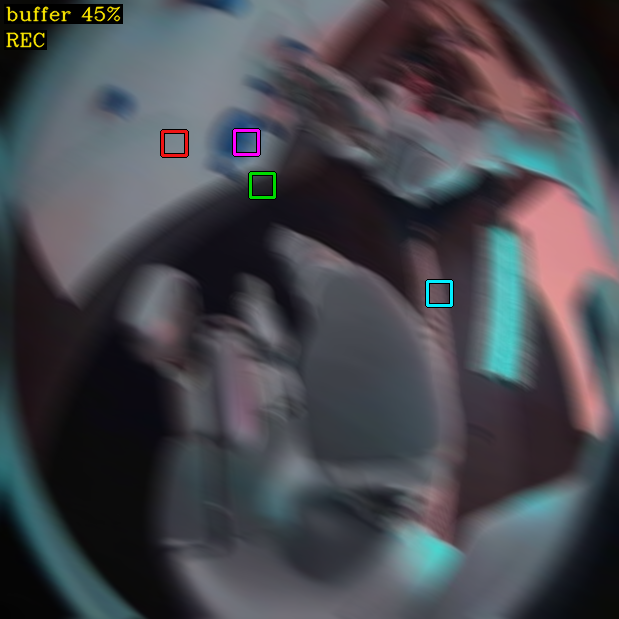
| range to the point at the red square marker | 11.1 cm |
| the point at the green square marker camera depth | 40.4 cm |
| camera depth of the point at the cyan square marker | 174.3 cm |
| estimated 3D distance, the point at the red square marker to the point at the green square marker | 32.2 cm |
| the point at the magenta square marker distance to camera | 19.0 cm |
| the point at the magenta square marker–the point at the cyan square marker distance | 230.7 cm |
